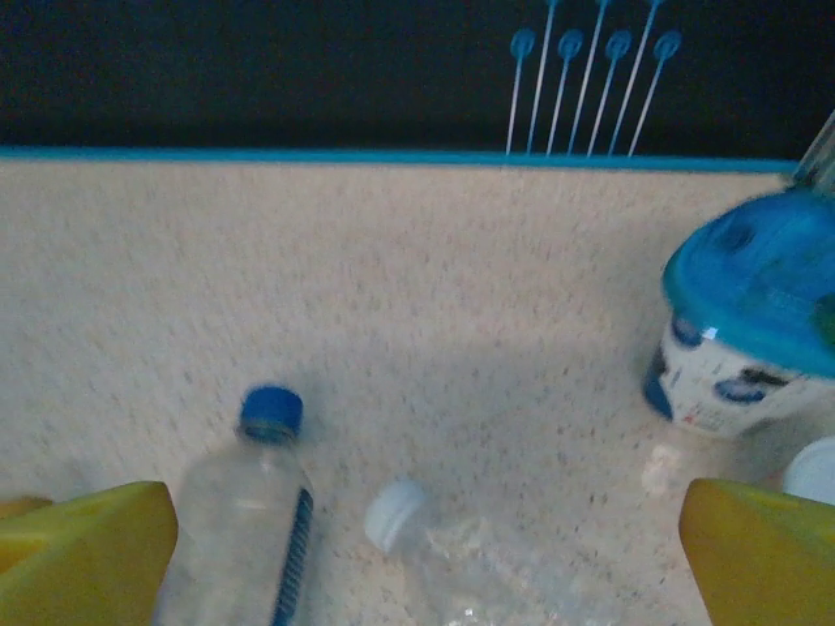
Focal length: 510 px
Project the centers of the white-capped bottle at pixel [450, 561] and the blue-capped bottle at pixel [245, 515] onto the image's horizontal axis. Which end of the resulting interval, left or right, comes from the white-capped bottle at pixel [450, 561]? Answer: Right
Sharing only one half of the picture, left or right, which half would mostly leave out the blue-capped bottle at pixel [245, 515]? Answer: Right
